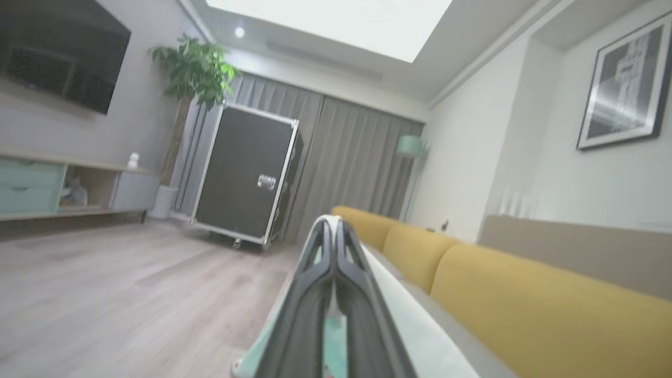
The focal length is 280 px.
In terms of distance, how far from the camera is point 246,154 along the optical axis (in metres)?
2.513

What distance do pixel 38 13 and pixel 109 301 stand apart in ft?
5.482

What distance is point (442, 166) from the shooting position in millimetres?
2793

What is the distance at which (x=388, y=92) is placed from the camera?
376.4 centimetres

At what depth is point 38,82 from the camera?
5.100 feet

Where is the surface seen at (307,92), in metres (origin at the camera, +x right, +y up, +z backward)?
(-0.383, 1.281, -3.753)

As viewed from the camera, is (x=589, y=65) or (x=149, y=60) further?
(x=149, y=60)

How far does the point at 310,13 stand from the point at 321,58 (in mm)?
767

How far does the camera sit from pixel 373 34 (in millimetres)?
2805

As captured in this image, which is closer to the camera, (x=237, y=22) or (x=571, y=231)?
(x=571, y=231)

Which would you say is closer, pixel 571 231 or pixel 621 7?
pixel 571 231

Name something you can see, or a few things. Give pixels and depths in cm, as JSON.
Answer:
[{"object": "black wheeled case", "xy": [247, 178], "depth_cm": 250.7}, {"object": "plant", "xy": [195, 70], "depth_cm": 276.4}]

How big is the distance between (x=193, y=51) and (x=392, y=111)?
7.924 feet

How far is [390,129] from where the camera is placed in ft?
12.536

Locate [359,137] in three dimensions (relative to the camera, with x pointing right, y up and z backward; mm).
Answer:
(319, 692, -3772)

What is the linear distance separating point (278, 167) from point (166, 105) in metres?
1.552

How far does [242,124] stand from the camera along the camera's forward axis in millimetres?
2519

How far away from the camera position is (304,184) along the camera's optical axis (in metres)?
3.671
